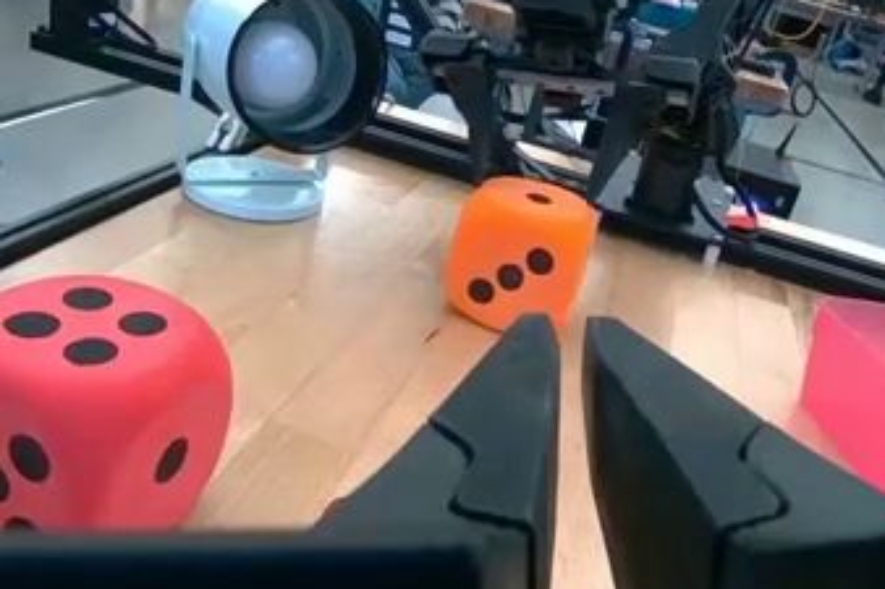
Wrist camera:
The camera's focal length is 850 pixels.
Prompt: Suppose a caption reads 'the red die at [69, 393] appears on the right side of the orange die at [522, 242]'. Is the caption in error?
Response: Yes

Prompt: If an editor dragged the two together until they overlapped, respecting occlusion by depth, which of the red die at [69, 393] or the orange die at [522, 242] would stay fully visible?
Response: The red die

Prompt: If the orange die at [522, 242] had been mistakenly moved to exactly where the red die at [69, 393] is, which way would it need to go back in the image, left or right?
Response: Right

Prompt: When rendering a z-buffer whose values increase with distance from the camera, which has the larger value, the orange die at [522, 242] or the red die at [69, 393]?
Response: The orange die

